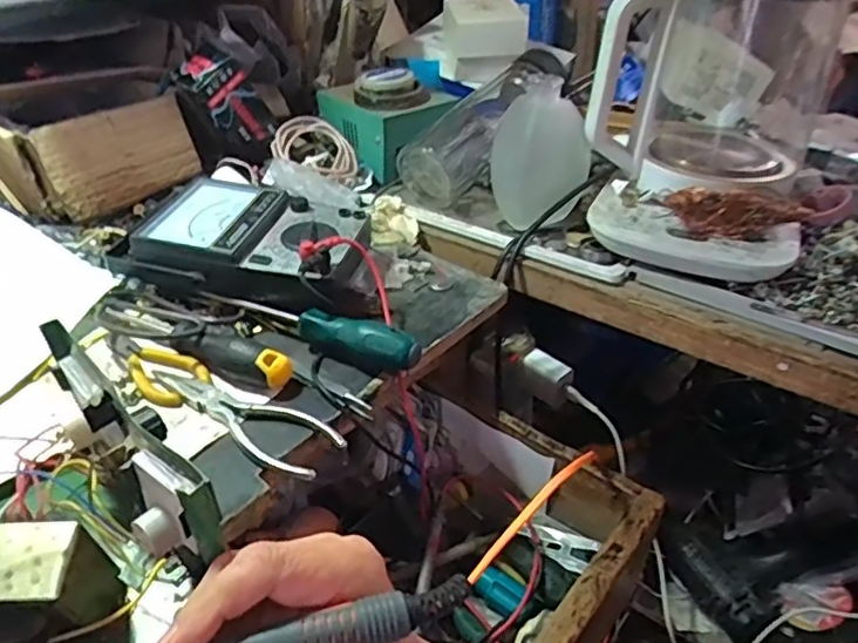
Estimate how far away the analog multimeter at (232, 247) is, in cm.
56.7
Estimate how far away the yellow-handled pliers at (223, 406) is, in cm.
46.2
